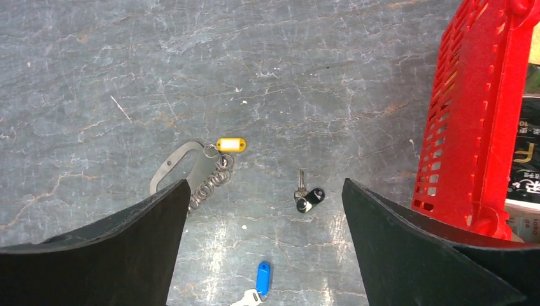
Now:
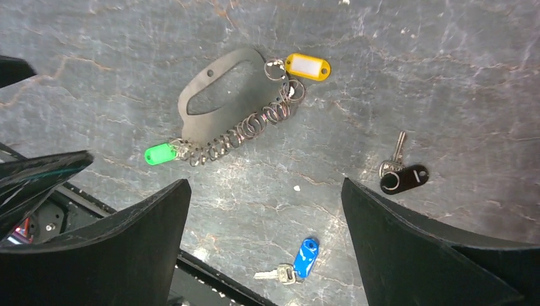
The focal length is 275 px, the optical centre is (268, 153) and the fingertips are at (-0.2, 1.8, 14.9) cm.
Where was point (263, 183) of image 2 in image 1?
[220, 230]
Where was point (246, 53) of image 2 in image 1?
[191, 144]
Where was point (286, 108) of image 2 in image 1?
[224, 173]
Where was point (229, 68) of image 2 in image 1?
[181, 157]
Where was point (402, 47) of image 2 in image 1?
[284, 120]
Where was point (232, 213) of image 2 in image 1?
[202, 260]
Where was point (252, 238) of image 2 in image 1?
[221, 276]
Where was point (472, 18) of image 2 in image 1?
[315, 97]
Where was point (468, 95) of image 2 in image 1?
[329, 139]
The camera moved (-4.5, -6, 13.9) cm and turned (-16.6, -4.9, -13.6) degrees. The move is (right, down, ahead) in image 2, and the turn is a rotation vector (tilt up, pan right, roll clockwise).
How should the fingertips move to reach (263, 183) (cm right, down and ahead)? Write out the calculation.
In image 1: (220, 230)
Lens distortion: small
Without the rotation = (220, 230) rotated by (16.6, 4.9, 13.6) degrees = (238, 139)
Disparity in y = 139 - 183 = -44 px
Pixels from centre = 139 - 153 = -14 px
Depth = (focal length * move down - pixels from centre * move ahead) / disparity = (275 * (-6) - (-14) * 13.9) / (-44) = (-1650 - (-194.6)) / (-44) = -1455.4 / (-44) = 33.1 cm
Right of the camera = (x - centre x) * depth / focal length = (263 - 268) * 33.1 / 275 = -0.6 cm
Down from the camera = (y - centre y) * depth / focal length = (183 - 153) * 33.1 / 275 = 3.6 cm
From the fingertips = (right, down, depth) - fingertips = (-0.6, 3.6, 33.1) - (-0.2, 1.8, 14.9) = (-0.4, 1.8, 18.2) cm
Between the fingers? no
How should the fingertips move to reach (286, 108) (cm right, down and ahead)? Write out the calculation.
In image 1: (224, 173)
Lens distortion: small
Without the rotation = (224, 173) rotated by (16.6, 4.9, 13.6) degrees = (253, 85)
Disparity in x = 253 - 286 = -33 px
Pixels from centre = 253 - 268 = -15 px
Depth = (focal length * move right - pixels from centre * move ahead) / disparity = (275 * (-4.5) - (-15) * 13.9) / (-33) = (-1237.5 - (-208.5)) / (-33) = -1029 / (-33) = 31.2 cm
Right of the camera = (x - centre x) * depth / focal length = (286 - 268) * 31.2 / 275 = 2.0 cm
Down from the camera = (y - centre y) * depth / focal length = (108 - 153) * 31.2 / 275 = -5.1 cm
From the fingertips = (right, down, depth) - fingertips = (2.0, -5.1, 31.2) - (-0.2, 1.8, 14.9) = (2.2, -6.9, 16.3) cm
Between the fingers? no
